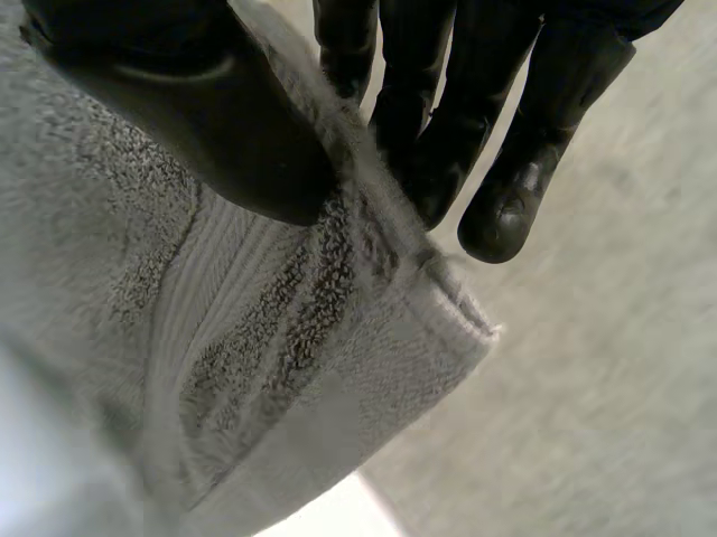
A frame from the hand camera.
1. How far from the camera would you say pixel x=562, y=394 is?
about 60.4 cm
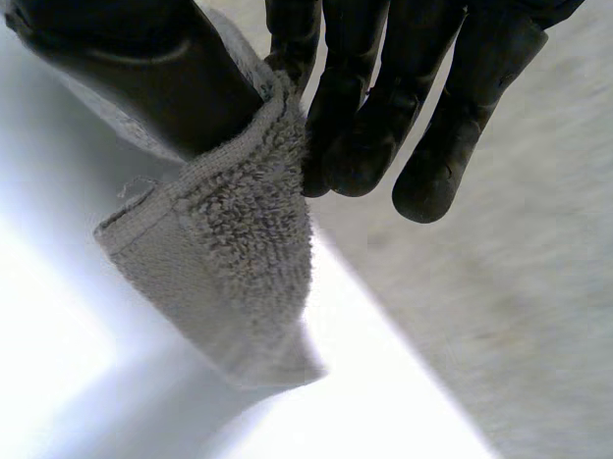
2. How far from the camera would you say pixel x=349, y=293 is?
about 56.0 cm
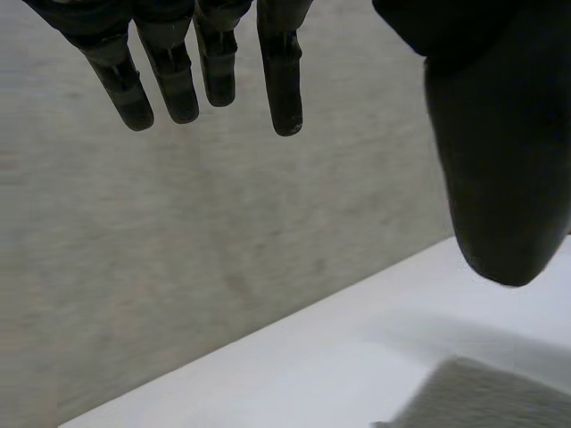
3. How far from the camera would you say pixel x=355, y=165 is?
about 78.8 cm
